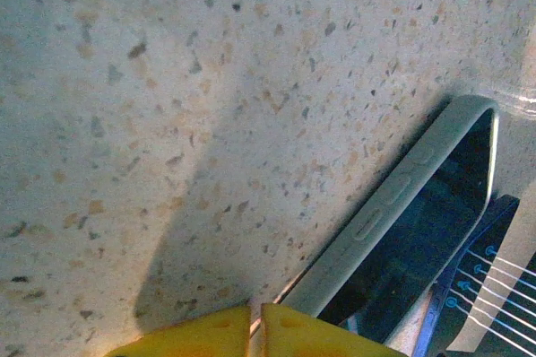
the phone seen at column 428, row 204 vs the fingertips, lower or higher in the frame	Higher.
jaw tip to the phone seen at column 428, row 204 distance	7.3 cm.
